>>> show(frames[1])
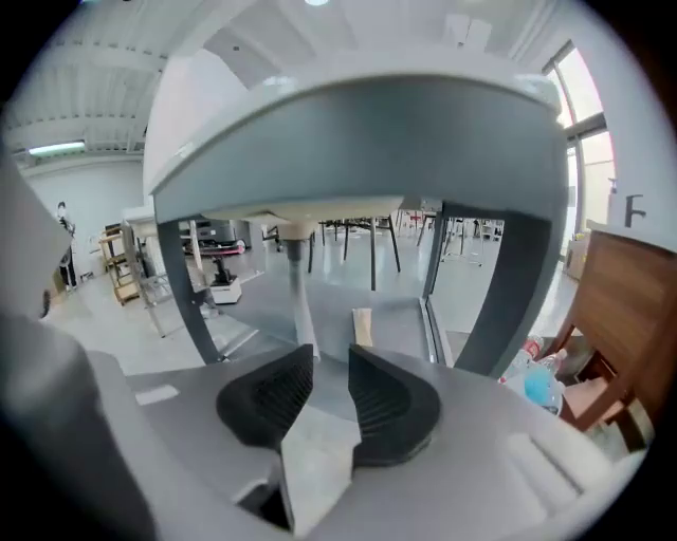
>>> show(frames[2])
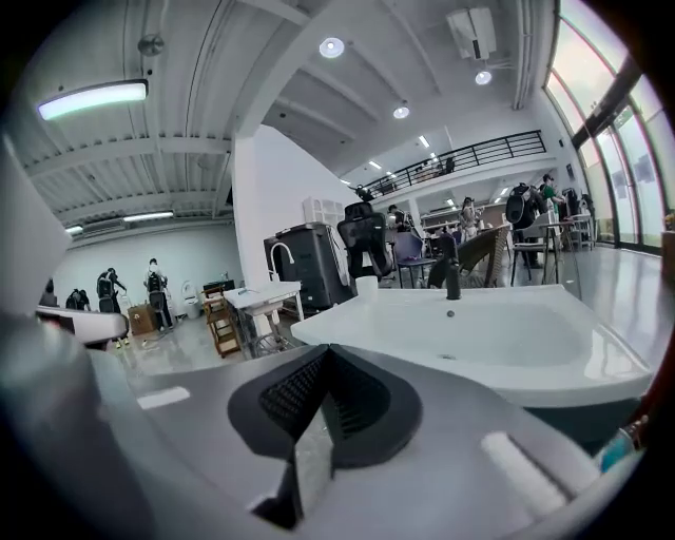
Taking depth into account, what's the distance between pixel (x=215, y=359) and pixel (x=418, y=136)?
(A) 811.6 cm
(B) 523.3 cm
A
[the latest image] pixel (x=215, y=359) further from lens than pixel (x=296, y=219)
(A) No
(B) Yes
A
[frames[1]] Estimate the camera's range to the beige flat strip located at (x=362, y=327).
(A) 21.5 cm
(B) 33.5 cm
B
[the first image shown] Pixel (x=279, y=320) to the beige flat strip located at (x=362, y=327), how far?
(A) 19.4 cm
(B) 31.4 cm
A
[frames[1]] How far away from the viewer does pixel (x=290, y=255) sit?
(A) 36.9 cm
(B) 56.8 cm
A
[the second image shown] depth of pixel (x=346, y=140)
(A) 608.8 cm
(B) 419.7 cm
A
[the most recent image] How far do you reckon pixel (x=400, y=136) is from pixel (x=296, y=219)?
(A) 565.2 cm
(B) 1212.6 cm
A
